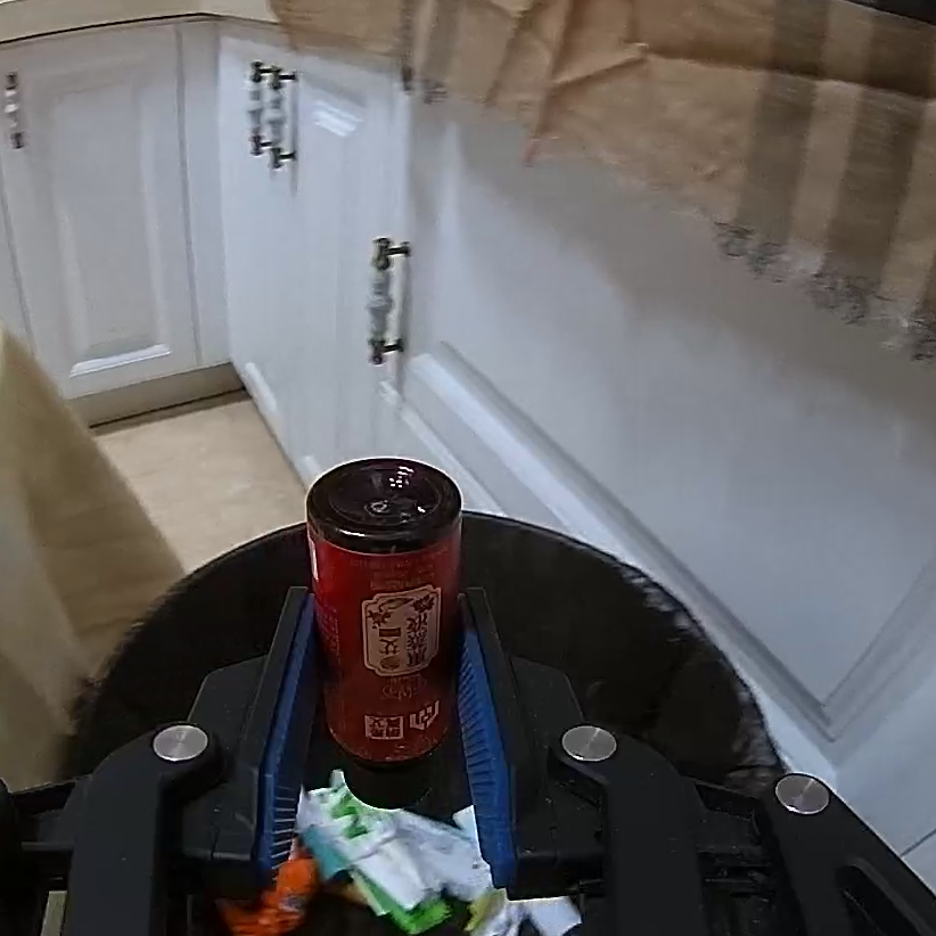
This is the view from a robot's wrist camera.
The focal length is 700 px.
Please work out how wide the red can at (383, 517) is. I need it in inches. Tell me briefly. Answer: The physical width of the red can at (383, 517) comes out to 0.9 in.
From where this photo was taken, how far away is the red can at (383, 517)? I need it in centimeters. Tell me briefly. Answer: The camera sees the red can at (383, 517) at a depth of 10.2 cm.
